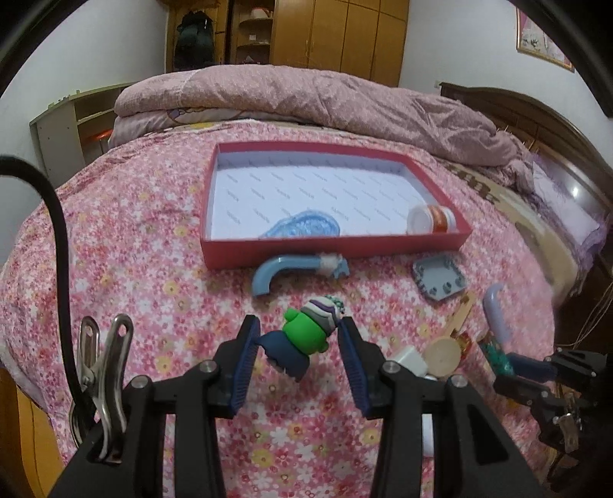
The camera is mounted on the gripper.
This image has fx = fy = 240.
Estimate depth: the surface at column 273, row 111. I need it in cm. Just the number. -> 61.8
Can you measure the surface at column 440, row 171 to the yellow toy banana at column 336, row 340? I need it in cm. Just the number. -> Not in frame
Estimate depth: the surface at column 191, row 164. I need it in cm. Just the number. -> 29.1
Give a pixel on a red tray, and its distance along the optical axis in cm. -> column 333, row 247, 18.2 cm
